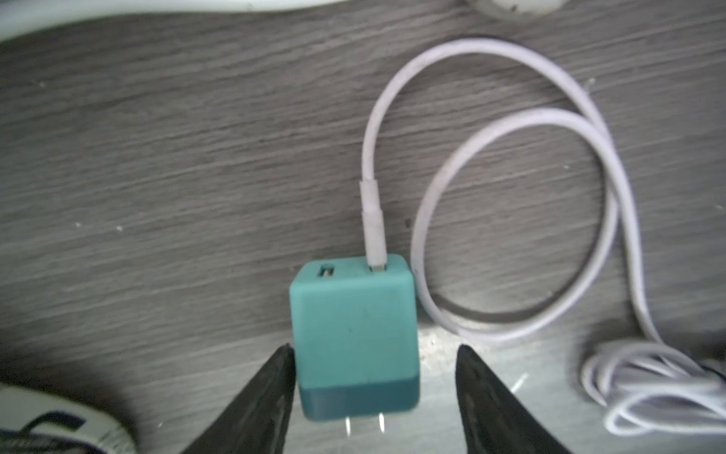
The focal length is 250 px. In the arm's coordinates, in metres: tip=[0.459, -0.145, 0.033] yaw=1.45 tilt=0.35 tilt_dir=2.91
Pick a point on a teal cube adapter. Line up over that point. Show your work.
Teal cube adapter: pixel (353, 334)
Spot straight below the gripper: (369, 362)
Error right in the image ≈ -0.006 m
Error up in the image ≈ 0.021 m
Image right, in the arm's axes = (cos(yaw), sin(yaw)) = (cos(1.45), sin(1.45)) = (0.121, 0.993)
Image up, in the arm's axes = (-sin(yaw), cos(yaw)) = (-0.993, 0.121)
Move = error right × image right + error up × image up = -0.006 × (0.121, 0.993) + 0.021 × (-0.993, 0.121) = (-0.022, -0.003) m
Target = tip + move = (0.459, -0.145) + (-0.022, -0.003) = (0.437, -0.148) m
Length of the move = √((-0.022)² + (-0.003)²) = 0.022 m
Lined up before moving (within 0.02 m)? 0.022 ≥ 0.02, so no
